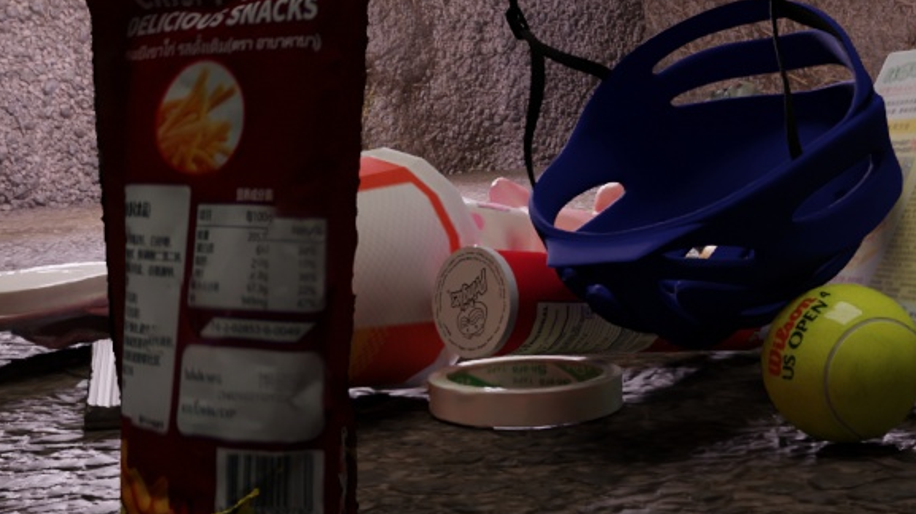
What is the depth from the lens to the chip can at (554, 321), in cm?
74.0
